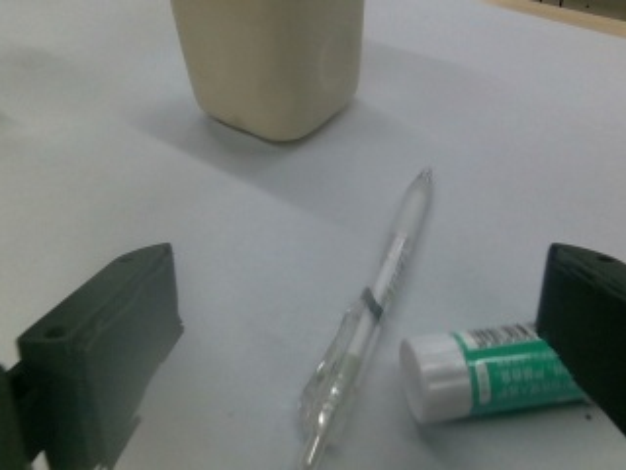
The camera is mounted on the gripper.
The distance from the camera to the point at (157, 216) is 0.202 m.
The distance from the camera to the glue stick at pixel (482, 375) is 0.121 m.
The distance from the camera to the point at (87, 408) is 0.061 m.
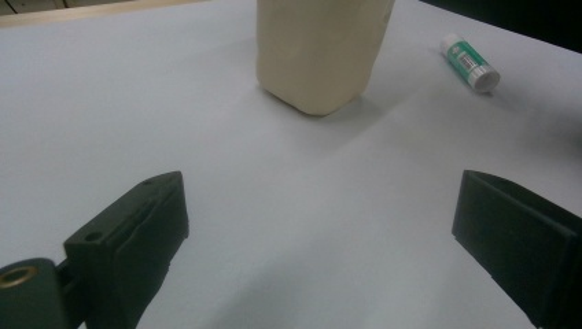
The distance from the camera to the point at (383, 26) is 0.223 m.
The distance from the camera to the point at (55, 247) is 0.146 m.
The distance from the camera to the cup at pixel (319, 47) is 0.196 m.
